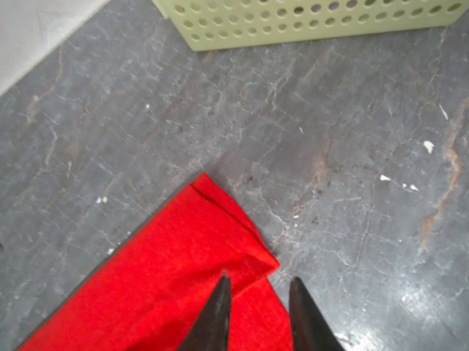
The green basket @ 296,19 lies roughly 207 millimeters from the fingertips.
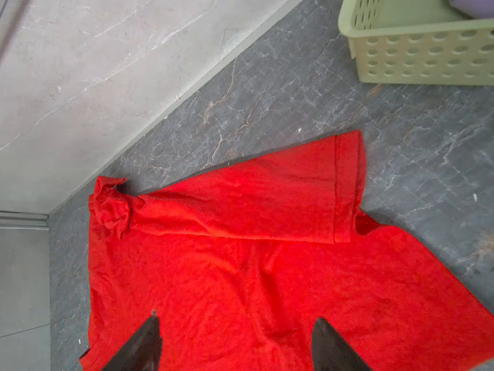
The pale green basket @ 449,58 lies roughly 246 millimeters from the fingertips.
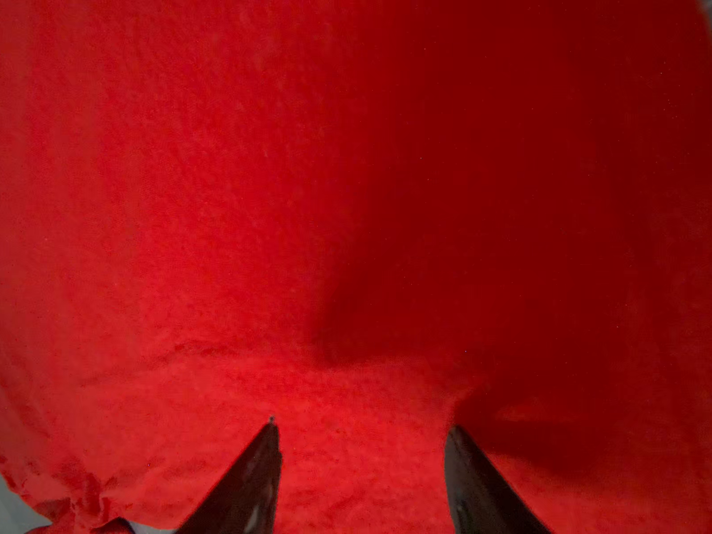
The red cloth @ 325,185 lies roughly 74 millimeters from the fingertips.
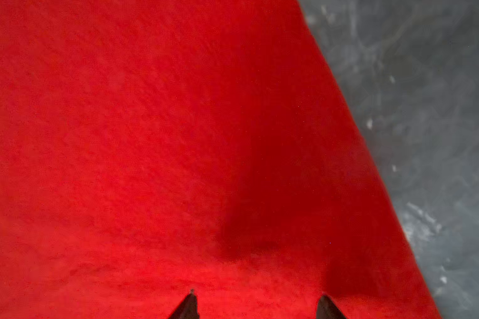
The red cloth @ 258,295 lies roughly 21 millimeters from the fingertips.
